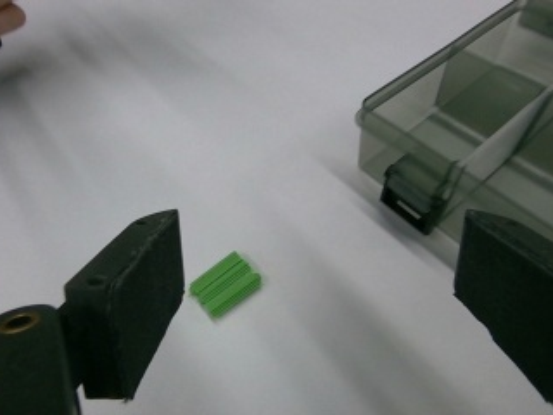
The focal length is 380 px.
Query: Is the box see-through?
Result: Yes, it is
Query: How far is the black latch near 408,196 to the spot at pixel 170,63? Give it in inches. Roughly is fine.
Result: 8 inches
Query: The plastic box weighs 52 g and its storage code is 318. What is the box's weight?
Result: The plastic box weighs 52 g.
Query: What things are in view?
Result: Small green ridged piece, clear plastic box, black gripper fingers, part of a hand
Query: need distance the spot at pixel 384,353 to the spot at pixel 218,263
Give it in inches. Roughly is fine.
Result: 3 inches
Query: distance from camera to the black latch near 408,196? Give it in inches. Roughly is fine.
Result: 6 inches
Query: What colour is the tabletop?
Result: White
